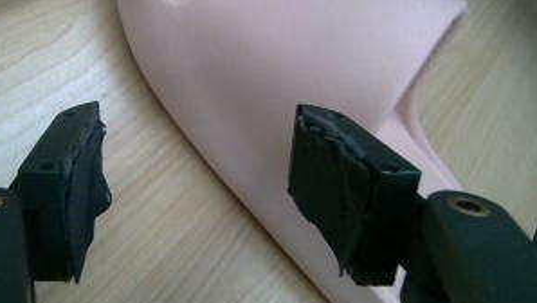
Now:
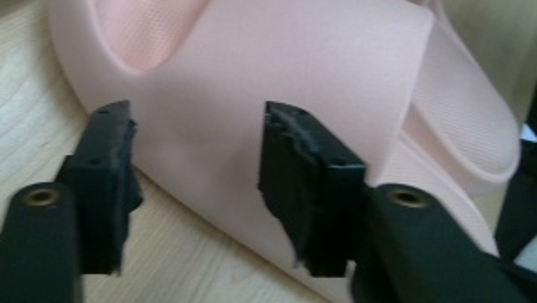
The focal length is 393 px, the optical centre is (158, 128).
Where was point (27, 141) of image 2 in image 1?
[91, 89]
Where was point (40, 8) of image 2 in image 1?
out of view
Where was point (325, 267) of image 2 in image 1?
on the gripper
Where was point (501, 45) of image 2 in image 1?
out of view
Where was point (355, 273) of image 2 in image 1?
on the gripper
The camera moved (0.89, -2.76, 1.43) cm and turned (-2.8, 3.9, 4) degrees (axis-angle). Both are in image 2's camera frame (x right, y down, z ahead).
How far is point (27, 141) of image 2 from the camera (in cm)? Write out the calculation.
Match in image 1: (91, 89)
Lens distortion: small
Without the rotation = (91, 89) rotated by (2.8, -3.9, -4) degrees = (59, 75)
Parallax in y = 75 - 141 = -66 px
Pixels from centre = 75 - 128 = -53 px
Depth = (focal length * move down - pixels from centre * move ahead) / parallax = (393 * (-2.76) - (-53) * 1.43) / (-66) = (-1084.68 - (-75.79)) / (-66) = -1008.89 / (-66) = 15.3 cm
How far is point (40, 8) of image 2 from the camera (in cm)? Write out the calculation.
Match in image 1: out of view, so can't triangulate
Estimated depth: about 16.8 cm
